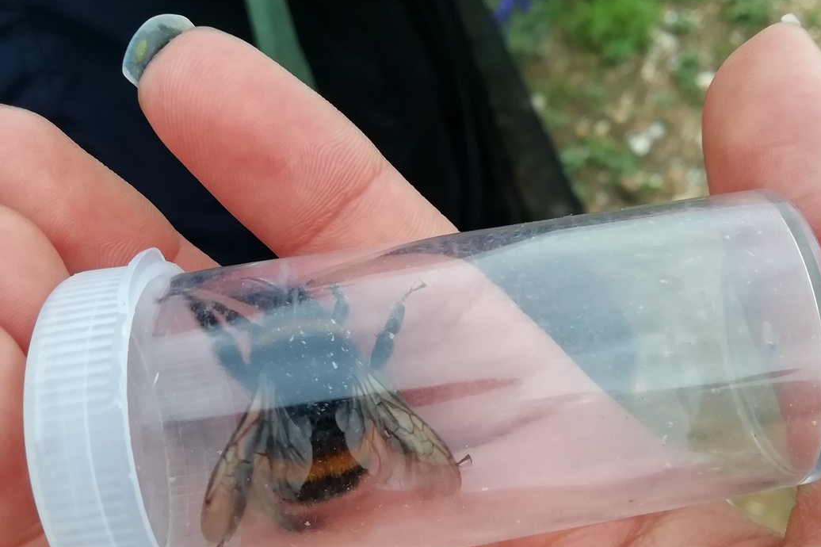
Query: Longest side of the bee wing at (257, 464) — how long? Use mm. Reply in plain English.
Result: It measures roughly 14 mm.
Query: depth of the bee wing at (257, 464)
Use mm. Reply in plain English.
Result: Estimated at 146 mm.
